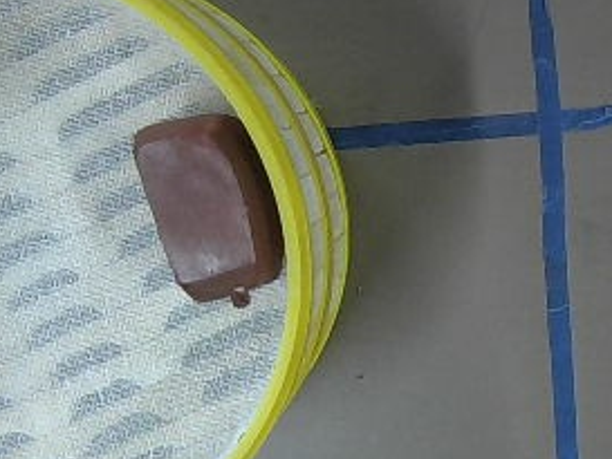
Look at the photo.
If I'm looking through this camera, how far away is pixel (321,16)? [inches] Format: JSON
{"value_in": 18.2}
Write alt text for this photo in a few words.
Brown block-shaped object in a yellow-rimmed round container
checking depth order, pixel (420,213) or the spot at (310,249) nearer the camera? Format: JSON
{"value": "spot at (310,249)"}
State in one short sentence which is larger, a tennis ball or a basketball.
A basketball is larger than a tennis ball.
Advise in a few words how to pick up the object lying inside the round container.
Grip its opposite sides, clear of the rim
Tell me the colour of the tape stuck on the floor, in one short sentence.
The tape on the floor is blue.
